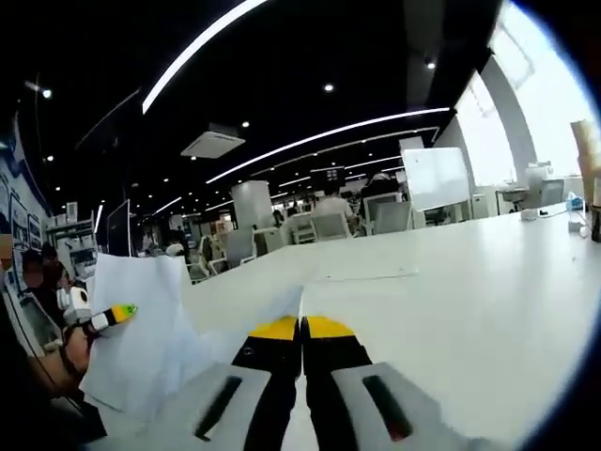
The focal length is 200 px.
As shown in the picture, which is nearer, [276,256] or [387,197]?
[276,256]

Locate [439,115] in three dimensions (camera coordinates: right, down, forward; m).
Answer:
(3.412, -2.797, 3.400)

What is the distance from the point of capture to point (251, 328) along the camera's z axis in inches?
13.04

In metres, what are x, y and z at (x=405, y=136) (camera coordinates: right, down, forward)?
(3.045, -2.675, 4.763)

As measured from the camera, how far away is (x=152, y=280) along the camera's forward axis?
0.288 m

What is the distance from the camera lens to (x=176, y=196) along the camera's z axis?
4833mm

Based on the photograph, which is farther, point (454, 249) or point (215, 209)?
point (215, 209)

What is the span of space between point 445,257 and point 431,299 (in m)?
0.233

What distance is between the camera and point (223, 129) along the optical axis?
2.912 meters

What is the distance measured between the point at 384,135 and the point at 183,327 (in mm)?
5691

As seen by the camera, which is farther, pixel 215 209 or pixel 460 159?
pixel 215 209

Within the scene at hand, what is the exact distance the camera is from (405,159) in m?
1.601

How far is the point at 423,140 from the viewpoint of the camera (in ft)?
16.162

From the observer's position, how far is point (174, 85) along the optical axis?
1.672m

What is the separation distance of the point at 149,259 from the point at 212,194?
5237mm

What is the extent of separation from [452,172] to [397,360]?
2.221 metres

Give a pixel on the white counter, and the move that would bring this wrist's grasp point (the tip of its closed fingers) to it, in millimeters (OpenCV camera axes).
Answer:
[451, 282], offset (296, 55, 180)

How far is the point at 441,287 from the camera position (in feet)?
1.005
